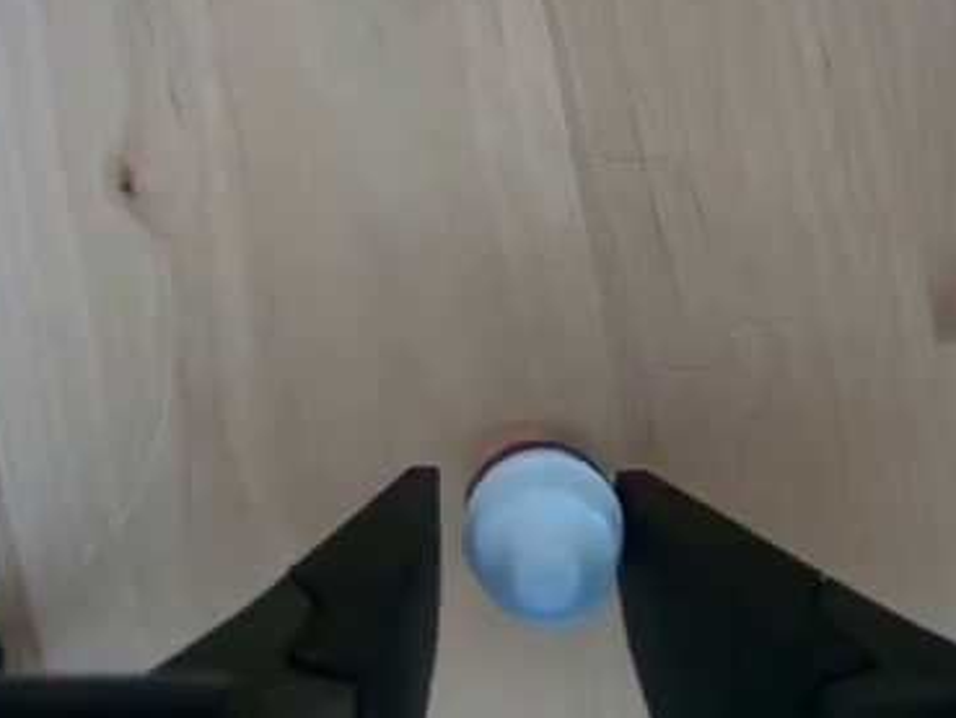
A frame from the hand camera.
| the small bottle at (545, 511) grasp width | 17 millimetres |
